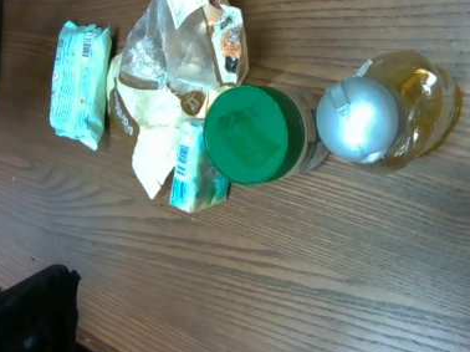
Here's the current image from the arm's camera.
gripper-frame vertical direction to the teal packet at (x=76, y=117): Down.
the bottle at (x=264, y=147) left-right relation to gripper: Left.
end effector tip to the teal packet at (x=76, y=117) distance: 0.407 meters.
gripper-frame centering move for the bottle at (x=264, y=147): 0.016 meters left and 0.040 meters down.
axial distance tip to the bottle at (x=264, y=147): 0.160 meters.
